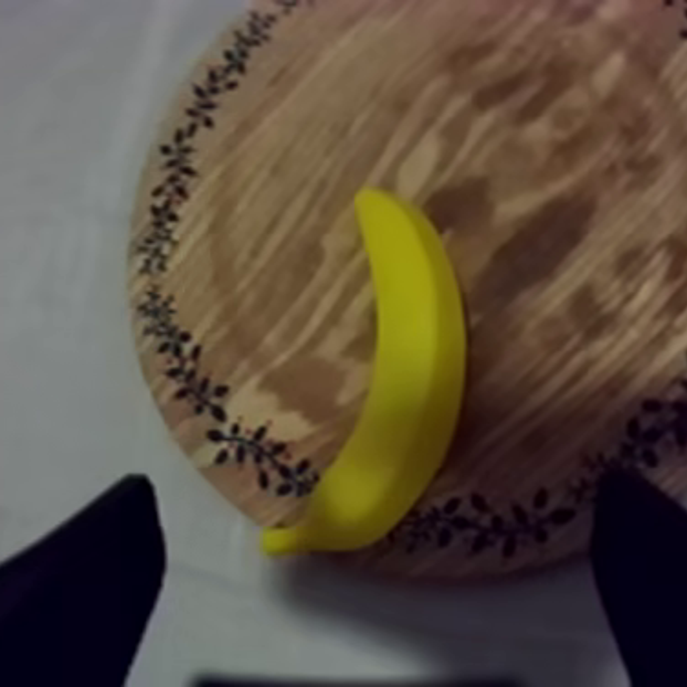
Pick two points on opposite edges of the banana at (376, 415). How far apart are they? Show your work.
Physical span ≈ 12.5 cm
Edges: (340, 549), (429, 223)
Apparent span = √((429 - 340)² + (549 - 223)²) = 338 px
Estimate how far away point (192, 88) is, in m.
0.338
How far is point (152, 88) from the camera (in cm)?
36.5
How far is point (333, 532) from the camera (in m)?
0.240
